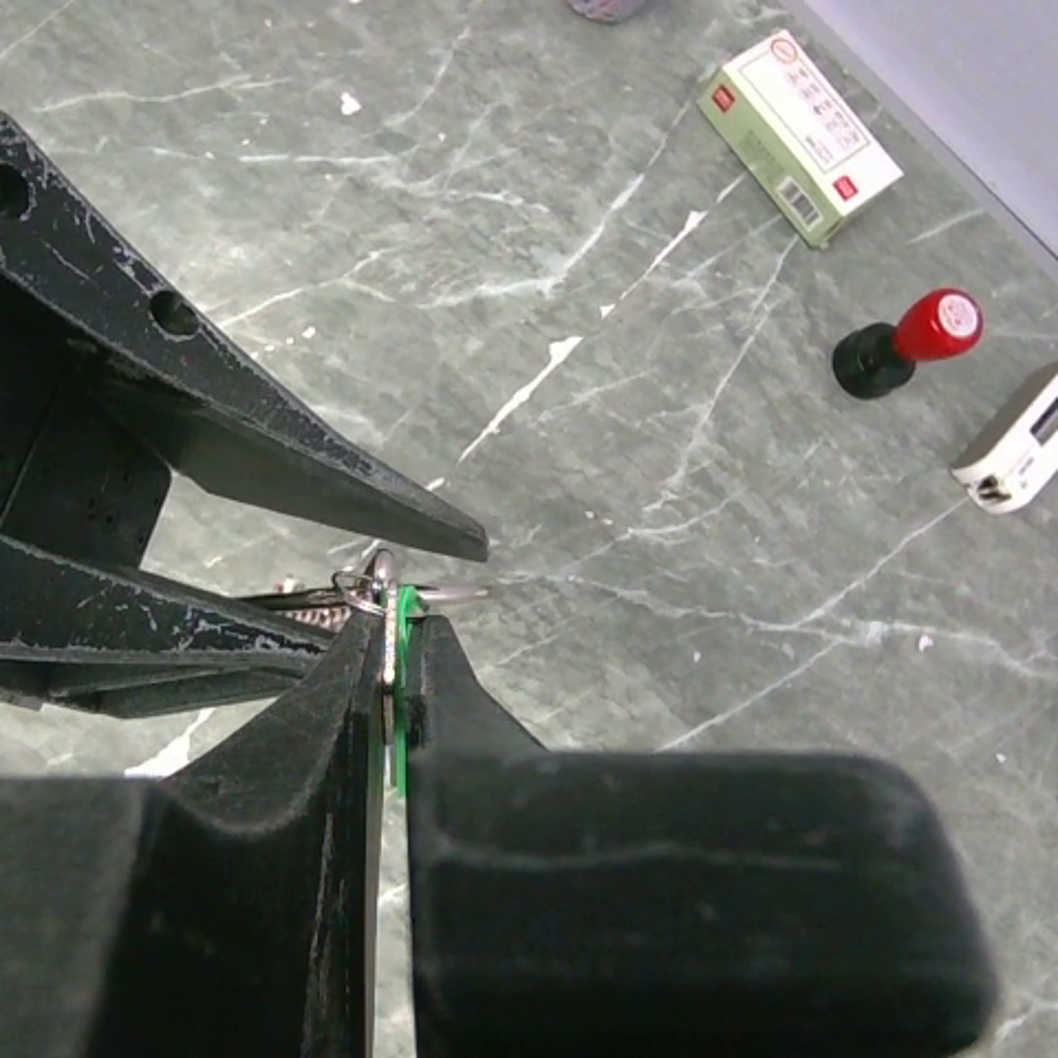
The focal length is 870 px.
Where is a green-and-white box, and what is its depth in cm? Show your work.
Pixel: (823, 166)
Opposite edges: (734, 59), (858, 211)
Size in the image = √((858 - 734)² + (211 - 59)²) = 196 px
Actual size ≈ 11.1 cm
Distance from the camera = focal length · actual size / size in the image = 870 · 11.1 / 196 = 49.3 cm
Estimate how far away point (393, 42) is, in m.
0.48
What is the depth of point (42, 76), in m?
0.44
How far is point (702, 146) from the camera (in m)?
0.51
